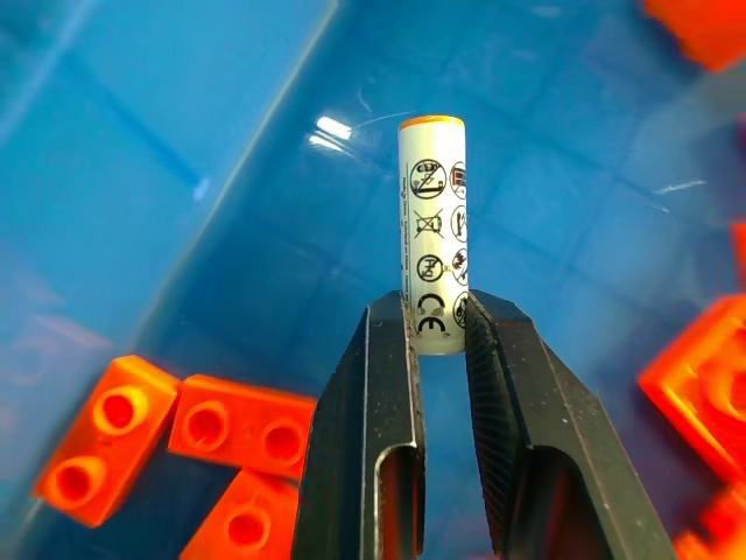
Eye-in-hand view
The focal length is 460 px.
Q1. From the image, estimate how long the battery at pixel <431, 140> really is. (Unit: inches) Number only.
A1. 2

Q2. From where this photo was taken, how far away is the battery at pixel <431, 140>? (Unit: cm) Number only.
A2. 10

